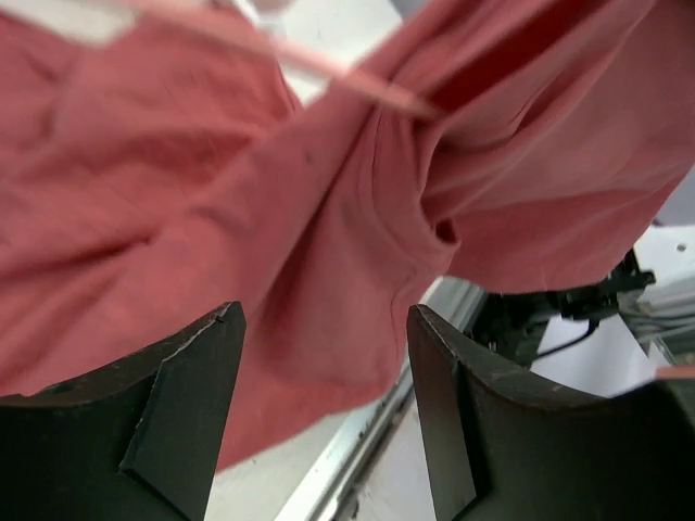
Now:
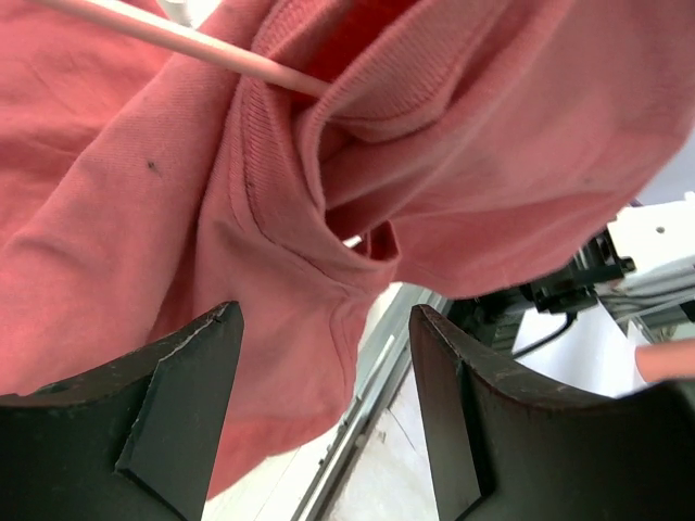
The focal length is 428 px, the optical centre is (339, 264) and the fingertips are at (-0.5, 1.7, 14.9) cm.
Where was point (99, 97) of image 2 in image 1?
[209, 105]
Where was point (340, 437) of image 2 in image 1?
[378, 416]
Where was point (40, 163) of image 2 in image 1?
[165, 155]
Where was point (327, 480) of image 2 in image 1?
[367, 449]
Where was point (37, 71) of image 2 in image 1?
[167, 84]
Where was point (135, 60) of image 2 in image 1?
[237, 76]
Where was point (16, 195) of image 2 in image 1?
[149, 180]
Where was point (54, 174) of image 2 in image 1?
[174, 164]
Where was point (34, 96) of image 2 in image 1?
[164, 103]
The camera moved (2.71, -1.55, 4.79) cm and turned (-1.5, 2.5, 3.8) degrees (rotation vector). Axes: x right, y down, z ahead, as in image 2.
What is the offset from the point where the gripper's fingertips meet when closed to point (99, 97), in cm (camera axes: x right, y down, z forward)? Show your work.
Same point in image 1: (209, 105)
Lens distortion: small
Without the rotation = (209, 105) rotated by (1.5, -2.5, -3.8) degrees = (176, 99)
Disparity in x = 176 - 99 = 77 px
Pixels from centre = 176 - 339 = -163 px
Depth = (focal length * move right - pixels from centre * move ahead) / disparity = (428 * 2.71 - (-163) * 4.79) / 77 = (1159.88 - (-780.77)) / 77 = 1940.65 / 77 = 25.2 cm
Right of the camera ~ -14.3 cm
Down from the camera ~ -10.0 cm
Offset = (right, down, depth) - fingertips = (-14.3, -10.0, 25.2) - (-0.5, 1.7, 14.9) = (-13.8, -11.7, 10.3) cm
Is that point where the fingertips would close? no
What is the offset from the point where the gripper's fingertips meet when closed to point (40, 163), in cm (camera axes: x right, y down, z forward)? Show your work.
Same point in image 1: (165, 155)
Lens distortion: small
Without the rotation = (165, 155) rotated by (1.5, -2.5, -3.8) degrees = (134, 153)
Disparity in x = 134 - 40 = 94 px
Pixels from centre = 134 - 339 = -205 px
Depth = (focal length * move right - pixels from centre * move ahead) / disparity = (428 * 2.71 - (-205) * 4.79) / 94 = (1159.88 - (-981.95)) / 94 = 2141.83 / 94 = 22.8 cm
Right of the camera ~ -16.2 cm
Down from the camera ~ -5.5 cm
Offset = (right, down, depth) - fingertips = (-16.2, -5.5, 22.8) - (-0.5, 1.7, 14.9) = (-15.7, -7.2, 7.9) cm
Is that point where the fingertips would close? no
